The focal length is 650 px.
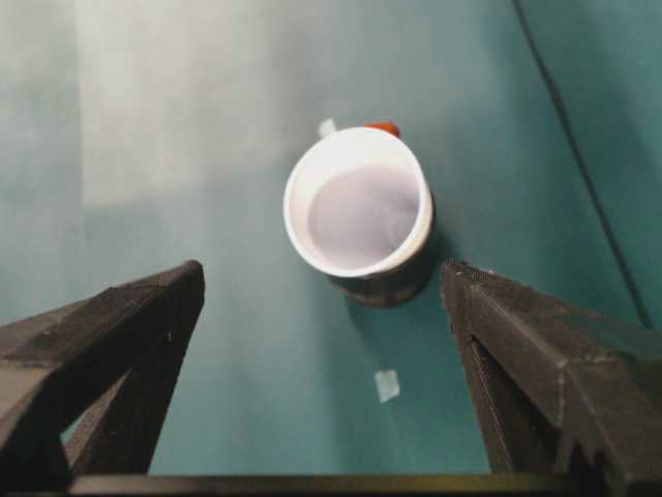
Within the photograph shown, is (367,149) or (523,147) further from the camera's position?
(523,147)

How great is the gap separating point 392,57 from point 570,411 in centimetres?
43.5

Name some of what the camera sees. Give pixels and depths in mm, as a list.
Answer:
- paper cup (359, 202): 382 mm
- dark holder (398, 285): 344 mm

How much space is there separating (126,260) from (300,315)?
5.22 inches

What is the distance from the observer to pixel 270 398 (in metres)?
0.39

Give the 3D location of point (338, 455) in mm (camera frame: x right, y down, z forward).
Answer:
(-3, 102, 374)

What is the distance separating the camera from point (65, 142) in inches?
19.40

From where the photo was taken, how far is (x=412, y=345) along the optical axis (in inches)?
15.34

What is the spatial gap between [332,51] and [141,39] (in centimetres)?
16.1

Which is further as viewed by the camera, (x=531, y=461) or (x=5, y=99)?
(x=5, y=99)

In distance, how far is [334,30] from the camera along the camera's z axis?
1.591 ft

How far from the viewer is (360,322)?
1.313ft

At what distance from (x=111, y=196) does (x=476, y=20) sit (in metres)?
0.29

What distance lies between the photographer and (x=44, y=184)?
1.580ft

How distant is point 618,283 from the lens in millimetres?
382

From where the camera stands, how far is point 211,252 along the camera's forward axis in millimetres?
436

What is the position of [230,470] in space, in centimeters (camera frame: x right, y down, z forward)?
(-6.8, 11.4, 38.3)
